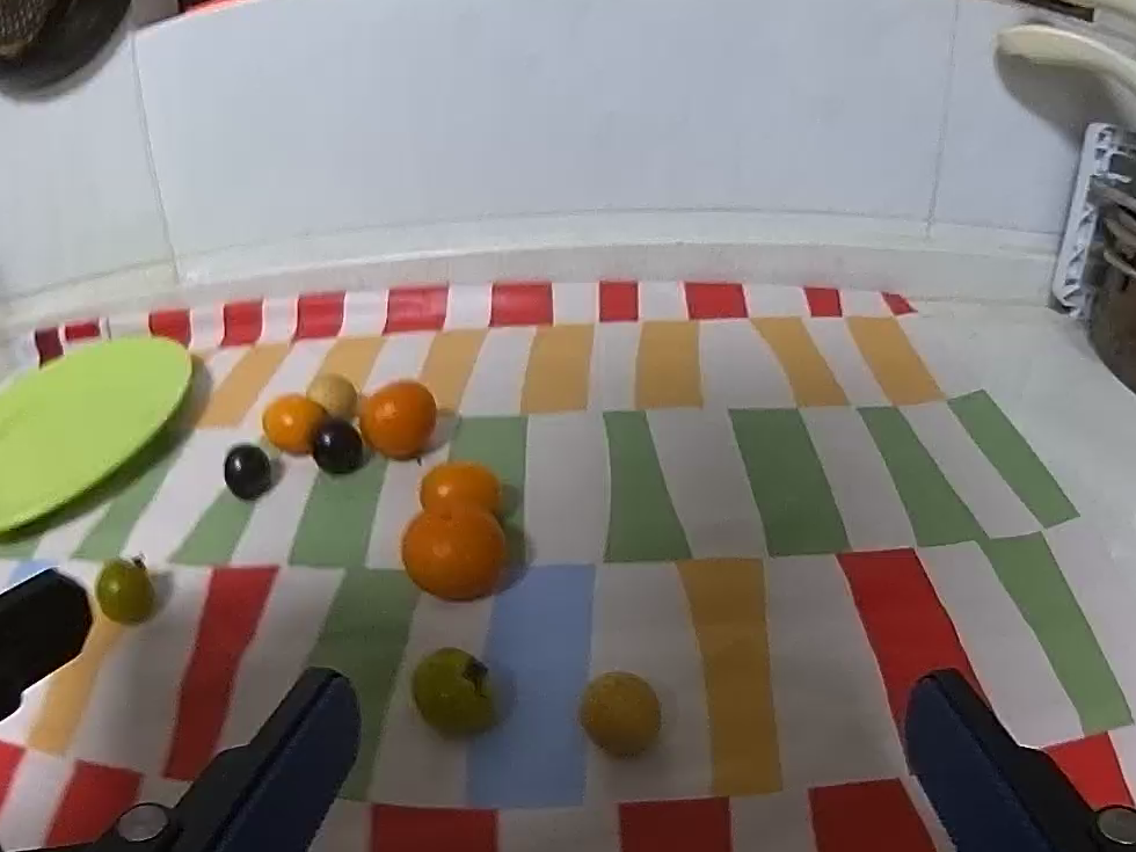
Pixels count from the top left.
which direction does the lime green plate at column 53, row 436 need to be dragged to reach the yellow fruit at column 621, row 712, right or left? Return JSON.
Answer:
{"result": "right"}
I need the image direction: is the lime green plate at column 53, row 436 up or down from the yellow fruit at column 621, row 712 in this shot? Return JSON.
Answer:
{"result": "up"}
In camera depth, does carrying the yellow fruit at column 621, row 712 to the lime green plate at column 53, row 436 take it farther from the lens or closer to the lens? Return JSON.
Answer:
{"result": "farther"}
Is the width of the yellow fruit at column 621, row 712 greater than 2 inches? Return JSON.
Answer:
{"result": false}
